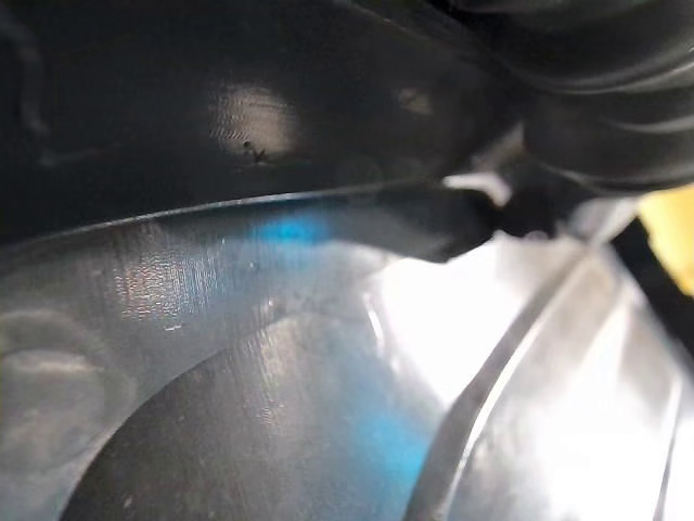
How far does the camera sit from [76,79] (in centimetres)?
4.1

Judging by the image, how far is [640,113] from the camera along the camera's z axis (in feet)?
0.162

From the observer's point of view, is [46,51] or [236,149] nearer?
[46,51]

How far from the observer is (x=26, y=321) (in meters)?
0.052

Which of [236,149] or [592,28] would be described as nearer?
[592,28]

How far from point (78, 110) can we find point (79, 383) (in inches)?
1.67

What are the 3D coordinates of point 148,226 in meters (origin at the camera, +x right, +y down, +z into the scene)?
(-0.040, -0.008, 0.062)

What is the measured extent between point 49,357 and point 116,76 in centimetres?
4.4

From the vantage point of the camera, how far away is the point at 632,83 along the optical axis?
3.9 centimetres

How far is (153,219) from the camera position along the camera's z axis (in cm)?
6.3

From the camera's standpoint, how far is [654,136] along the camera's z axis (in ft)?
0.161

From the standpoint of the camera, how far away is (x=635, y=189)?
0.058 meters

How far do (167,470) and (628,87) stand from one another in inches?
3.50

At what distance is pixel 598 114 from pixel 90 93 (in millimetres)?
81

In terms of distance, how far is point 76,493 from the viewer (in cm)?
5.2

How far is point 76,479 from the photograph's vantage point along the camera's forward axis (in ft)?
0.168

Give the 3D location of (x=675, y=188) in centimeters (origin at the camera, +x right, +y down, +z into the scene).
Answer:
(5.3, -1.4, 5.4)

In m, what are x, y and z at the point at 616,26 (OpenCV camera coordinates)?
(0.029, -0.027, 0.036)

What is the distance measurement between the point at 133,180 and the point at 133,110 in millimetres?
12

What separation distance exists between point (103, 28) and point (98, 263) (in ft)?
0.120
